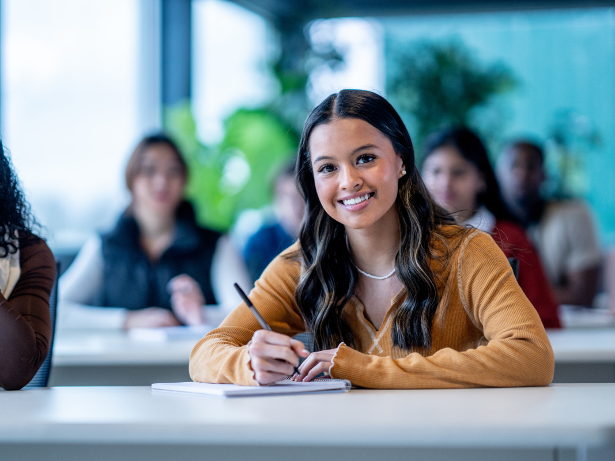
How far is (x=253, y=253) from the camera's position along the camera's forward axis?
4753 mm

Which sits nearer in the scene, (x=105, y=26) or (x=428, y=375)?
(x=428, y=375)

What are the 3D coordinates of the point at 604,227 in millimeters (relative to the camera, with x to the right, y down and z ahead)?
(2631, -23, 6345)

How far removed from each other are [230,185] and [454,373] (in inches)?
159

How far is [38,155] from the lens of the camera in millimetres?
4203

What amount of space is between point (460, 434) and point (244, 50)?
18.9 ft

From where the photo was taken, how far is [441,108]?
634 cm

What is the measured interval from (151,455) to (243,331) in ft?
1.78

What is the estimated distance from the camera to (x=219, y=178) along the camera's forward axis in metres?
5.17

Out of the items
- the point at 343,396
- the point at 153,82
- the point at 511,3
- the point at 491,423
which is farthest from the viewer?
the point at 511,3

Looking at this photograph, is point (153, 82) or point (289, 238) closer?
point (289, 238)

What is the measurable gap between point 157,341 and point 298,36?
4324mm

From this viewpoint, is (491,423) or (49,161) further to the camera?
(49,161)

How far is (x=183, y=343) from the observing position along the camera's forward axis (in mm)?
2433

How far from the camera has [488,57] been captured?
6573 millimetres

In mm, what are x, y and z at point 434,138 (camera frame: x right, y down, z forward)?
(553, -401, 3110)

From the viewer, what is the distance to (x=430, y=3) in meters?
6.60

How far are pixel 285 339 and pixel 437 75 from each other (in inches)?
215

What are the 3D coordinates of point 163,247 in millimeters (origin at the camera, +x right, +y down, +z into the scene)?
(-681, 80, 3351)

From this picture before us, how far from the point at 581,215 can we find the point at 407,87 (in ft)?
8.41

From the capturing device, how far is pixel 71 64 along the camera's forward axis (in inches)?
179

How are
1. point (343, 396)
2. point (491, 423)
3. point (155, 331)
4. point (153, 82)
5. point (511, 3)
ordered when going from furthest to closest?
point (511, 3), point (153, 82), point (155, 331), point (343, 396), point (491, 423)

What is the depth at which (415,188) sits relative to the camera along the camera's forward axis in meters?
1.77
